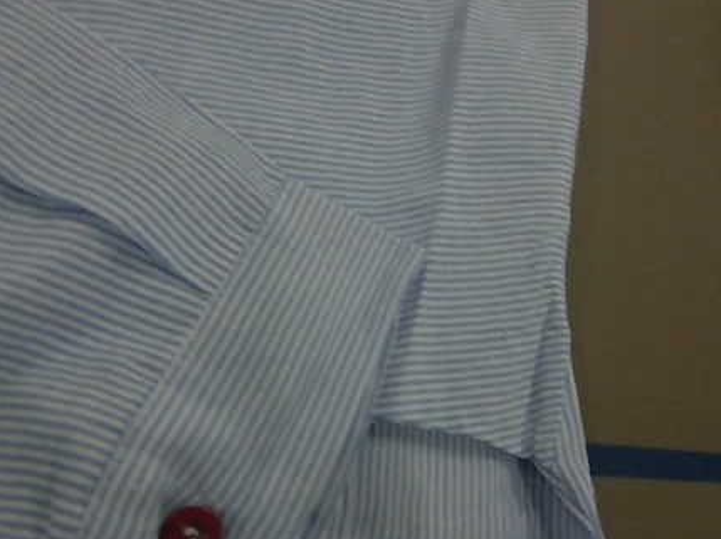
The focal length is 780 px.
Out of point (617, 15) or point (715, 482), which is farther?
point (617, 15)

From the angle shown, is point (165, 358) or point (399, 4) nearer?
point (165, 358)

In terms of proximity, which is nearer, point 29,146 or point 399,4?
point 29,146

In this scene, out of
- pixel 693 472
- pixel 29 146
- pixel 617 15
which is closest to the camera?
pixel 29 146

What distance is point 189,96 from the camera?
22.0 centimetres

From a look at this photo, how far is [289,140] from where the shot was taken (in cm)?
22.8

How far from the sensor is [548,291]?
24.3 cm

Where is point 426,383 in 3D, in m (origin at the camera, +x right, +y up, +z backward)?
(0.018, -0.032, -0.219)

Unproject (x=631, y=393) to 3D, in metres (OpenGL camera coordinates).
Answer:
(0.091, -0.042, -0.259)

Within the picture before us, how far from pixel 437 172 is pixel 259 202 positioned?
5.8 centimetres

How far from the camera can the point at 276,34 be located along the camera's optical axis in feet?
0.784

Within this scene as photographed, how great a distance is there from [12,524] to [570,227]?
191 millimetres

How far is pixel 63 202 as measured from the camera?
191mm

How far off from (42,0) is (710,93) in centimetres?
26.5

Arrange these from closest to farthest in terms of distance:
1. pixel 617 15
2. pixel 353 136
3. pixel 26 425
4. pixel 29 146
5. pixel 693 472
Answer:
pixel 26 425, pixel 29 146, pixel 353 136, pixel 693 472, pixel 617 15

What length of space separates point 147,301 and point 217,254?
2.2 centimetres

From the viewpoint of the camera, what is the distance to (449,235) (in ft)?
0.768

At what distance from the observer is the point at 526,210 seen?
25.0 cm

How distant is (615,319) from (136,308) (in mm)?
161

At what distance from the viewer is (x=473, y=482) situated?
219mm

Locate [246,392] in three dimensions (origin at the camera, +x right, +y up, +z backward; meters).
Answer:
(-0.028, -0.030, -0.194)

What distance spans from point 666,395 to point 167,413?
17.3cm

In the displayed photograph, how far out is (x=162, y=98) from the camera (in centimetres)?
21.6
